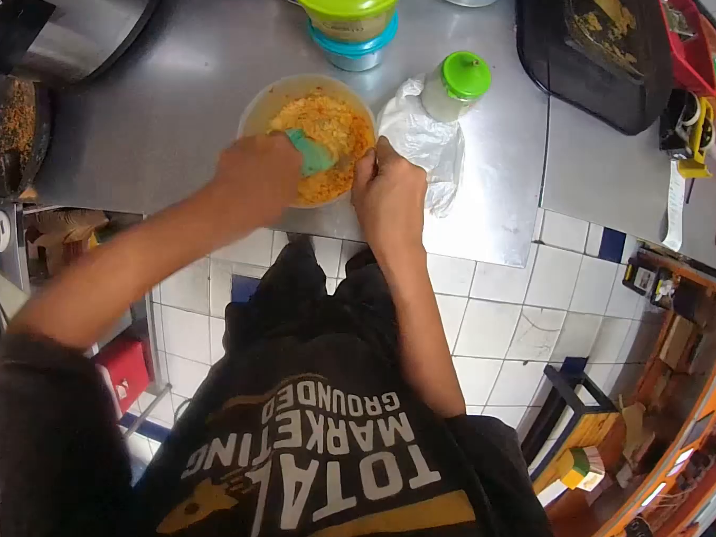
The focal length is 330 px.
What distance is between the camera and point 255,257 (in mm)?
1316

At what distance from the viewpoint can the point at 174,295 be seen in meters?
1.338

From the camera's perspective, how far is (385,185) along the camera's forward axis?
12.08 inches

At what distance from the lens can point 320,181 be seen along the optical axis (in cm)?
45.6

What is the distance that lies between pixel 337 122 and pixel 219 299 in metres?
1.128

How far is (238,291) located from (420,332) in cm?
122.3

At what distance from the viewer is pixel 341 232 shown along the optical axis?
0.510 meters

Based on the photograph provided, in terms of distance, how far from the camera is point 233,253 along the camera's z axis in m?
1.299

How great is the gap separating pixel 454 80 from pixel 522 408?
1662mm

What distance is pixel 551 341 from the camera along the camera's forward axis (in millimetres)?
1374

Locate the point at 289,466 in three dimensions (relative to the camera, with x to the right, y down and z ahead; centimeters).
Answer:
(-4.6, 14.5, 20.2)

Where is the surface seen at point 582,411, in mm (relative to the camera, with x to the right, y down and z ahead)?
(1035, 640, 1108)

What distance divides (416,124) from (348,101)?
0.371 ft

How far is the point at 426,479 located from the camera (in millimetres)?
223

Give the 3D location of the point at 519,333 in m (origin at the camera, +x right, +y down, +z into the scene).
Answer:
(0.764, 0.304, 1.379)

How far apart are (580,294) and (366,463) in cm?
151.4

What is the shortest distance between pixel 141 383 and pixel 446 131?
160.3 cm

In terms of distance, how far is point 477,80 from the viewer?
11.95 inches
